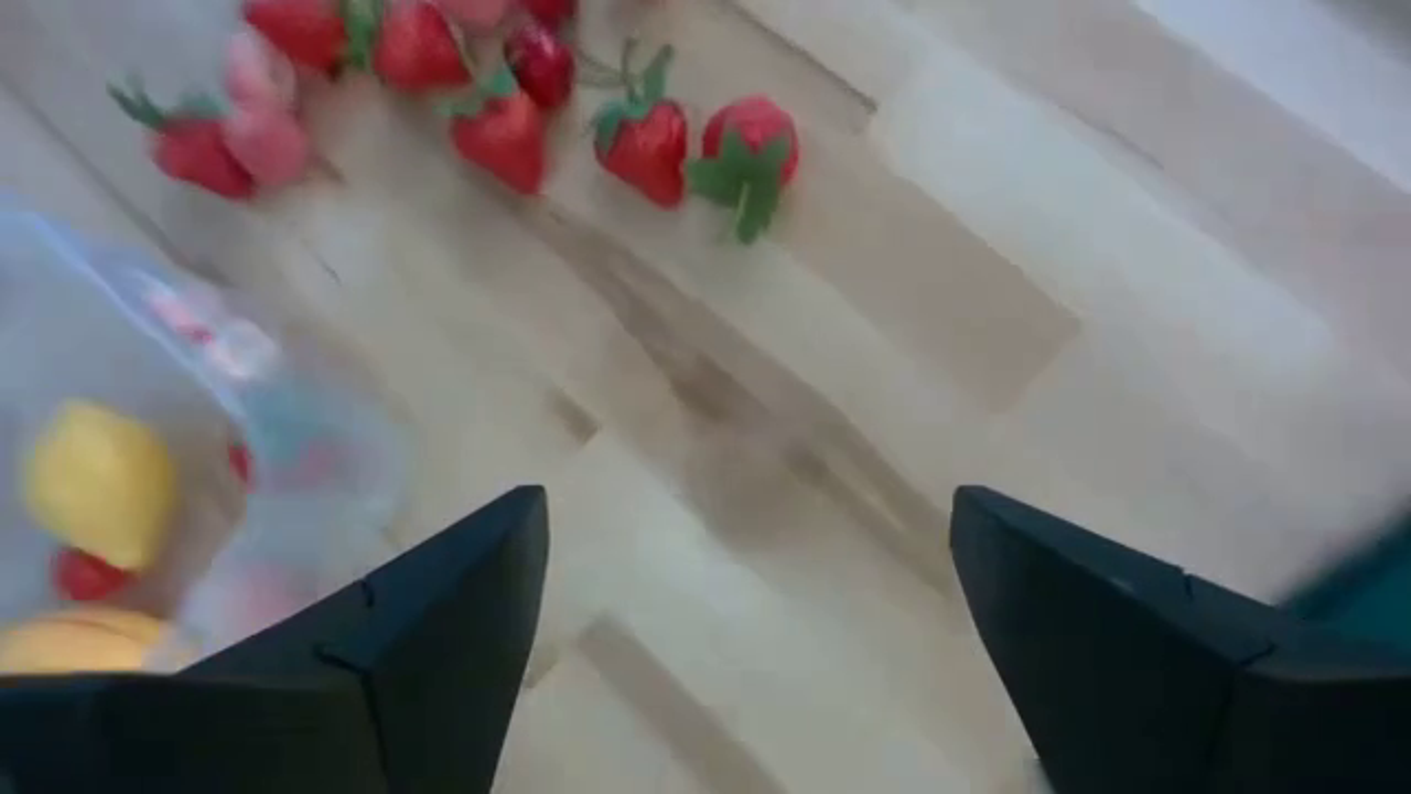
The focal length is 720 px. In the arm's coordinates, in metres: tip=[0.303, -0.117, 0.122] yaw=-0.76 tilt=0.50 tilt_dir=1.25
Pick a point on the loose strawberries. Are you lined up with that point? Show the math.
Loose strawberries: pixel (640, 135)
Spot straight below the gripper: (824, 485)
Gap right in the image ~ -0.053 m
Gap up in the image ~ 0.110 m
Image right, in the arm's axes = (cos(yaw), sin(yaw)) = (cos(-0.76), sin(-0.76)) = (0.725, -0.689)
Image up, in the arm's axes = (-sin(yaw), cos(yaw)) = (0.689, 0.725)
Move = gap right * image right + gap up * image up = -0.053 * (0.725, -0.689) + 0.110 * (0.689, 0.725) = (0.037, 0.116) m
New position = tip + move = (0.303, -0.117) + (0.037, 0.116) = (0.340, -0.001) m
Distance to move = sqrt(0.037**2 + 0.116**2) = 0.122 m
Lined up (within 0.02 m)? 0.122 >= 0.02, so no
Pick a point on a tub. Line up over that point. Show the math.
Tub: pixel (177, 486)
Spot straight below the gripper: (824, 485)
Gap right in the image ~ -0.253 m
Gap up in the image ~ -0.003 m
Image right, in the arm's axes = (cos(yaw), sin(yaw)) = (cos(-0.76), sin(-0.76)) = (0.725, -0.689)
Image up, in the arm's axes = (-sin(yaw), cos(yaw)) = (0.689, 0.725)
Move = gap right * image right + gap up * image up = -0.253 * (0.725, -0.689) + (-0.003) * (0.689, 0.725) = (-0.185, 0.172) m
New position = tip + move = (0.303, -0.117) + (-0.185, 0.172) = (0.118, 0.055) m
Distance to move = sqrt((-0.185)**2 + 0.172**2) = 0.253 m
Lined up before moving (within 0.02 m)? 0.253 >= 0.02, so no
